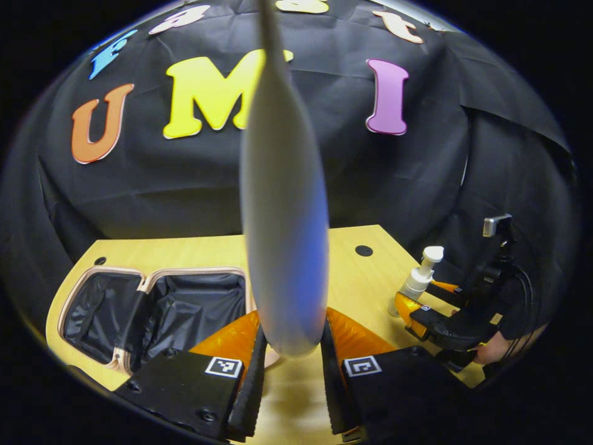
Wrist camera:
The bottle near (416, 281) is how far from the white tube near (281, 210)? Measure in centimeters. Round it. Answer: It's about 31 cm.
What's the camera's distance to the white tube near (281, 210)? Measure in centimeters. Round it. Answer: Roughly 6 cm.
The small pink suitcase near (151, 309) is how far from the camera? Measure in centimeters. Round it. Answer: Approximately 25 cm.
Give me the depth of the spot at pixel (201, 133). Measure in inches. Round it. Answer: 16 in or so.
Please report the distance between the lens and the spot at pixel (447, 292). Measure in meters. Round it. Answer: It's roughly 0.23 m from the lens.
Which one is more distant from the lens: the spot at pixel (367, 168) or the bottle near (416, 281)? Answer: The more distant is the spot at pixel (367, 168).
